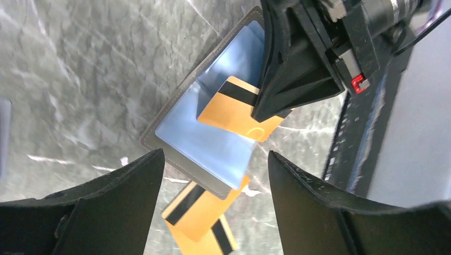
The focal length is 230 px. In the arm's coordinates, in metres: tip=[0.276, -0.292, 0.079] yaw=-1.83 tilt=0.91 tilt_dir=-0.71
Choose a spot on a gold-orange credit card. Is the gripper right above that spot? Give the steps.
Gold-orange credit card: at (196, 208)
Spot straight below the gripper: (184, 142)
Gap right in the picture ≈ 0.015 m
Gap up in the picture ≈ -0.069 m
Picture right, in the arm's axes = (cos(yaw), sin(yaw)) = (cos(-1.83), sin(-1.83)) = (-0.256, -0.967)
Picture up, in the arm's axes = (-sin(yaw), cos(yaw)) = (0.967, -0.256)
Move = gap right * picture right + gap up * picture up = 0.015 * (-0.256, -0.967) + (-0.069) * (0.967, -0.256) = (-0.071, 0.003) m
New position = tip + move = (0.276, -0.292) + (-0.071, 0.003) = (0.205, -0.289) m
Length of the move = sqrt((-0.071)^2 + 0.003^2) = 0.071 m
Lined up (within 0.02 m)? 0.071 >= 0.02, so no
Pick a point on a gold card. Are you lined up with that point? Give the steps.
Gold card: at (216, 244)
Spot straight below the gripper: (184, 142)
Gap right in the picture ≈ 0.040 m
Gap up in the picture ≈ -0.116 m
Picture right, in the arm's axes = (cos(yaw), sin(yaw)) = (cos(-1.83), sin(-1.83)) = (-0.256, -0.967)
Picture up, in the arm's axes = (-sin(yaw), cos(yaw)) = (0.967, -0.256)
Move = gap right * picture right + gap up * picture up = 0.040 * (-0.256, -0.967) + (-0.116) * (0.967, -0.256) = (-0.122, -0.009) m
New position = tip + move = (0.276, -0.292) + (-0.122, -0.009) = (0.154, -0.301) m
Length of the move = sqrt((-0.122)^2 + (-0.009)^2) = 0.122 m
Lined up (within 0.02 m)? 0.122 >= 0.02, so no
